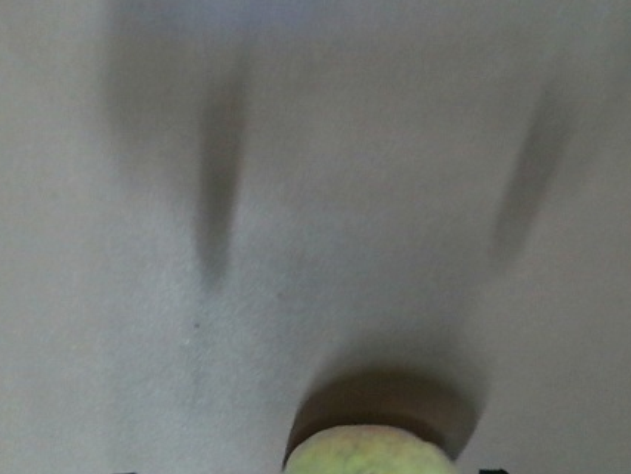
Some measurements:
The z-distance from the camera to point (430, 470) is 17.9 centimeters.
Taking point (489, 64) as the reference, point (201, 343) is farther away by 4.2 centimeters.
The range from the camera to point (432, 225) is 17.7 centimeters.
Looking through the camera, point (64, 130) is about 16.6 centimeters away.
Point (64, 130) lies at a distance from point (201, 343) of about 8.0 centimeters.
